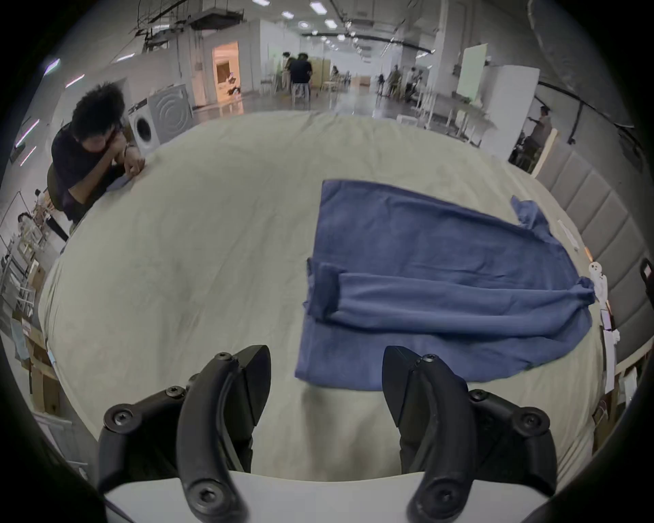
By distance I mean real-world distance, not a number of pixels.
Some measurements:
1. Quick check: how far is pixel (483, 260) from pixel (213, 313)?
34.5 centimetres
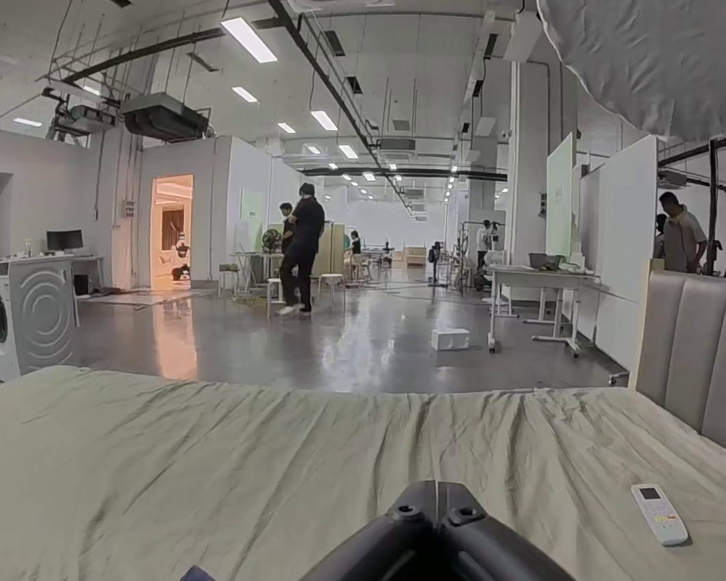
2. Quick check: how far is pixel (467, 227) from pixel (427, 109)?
276.8 centimetres
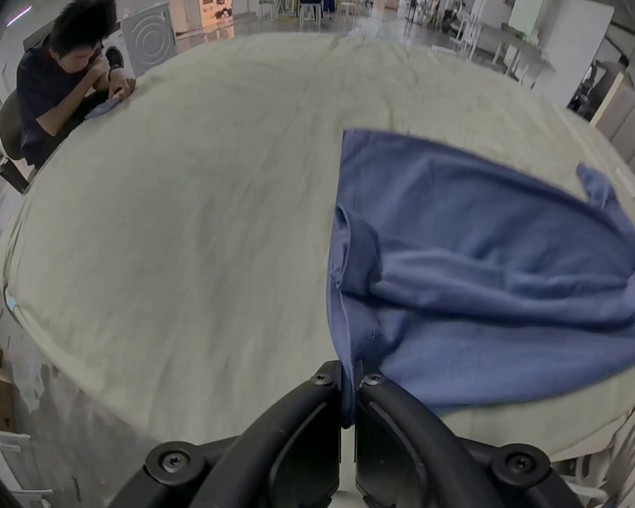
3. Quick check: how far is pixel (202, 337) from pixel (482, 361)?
19.5 centimetres
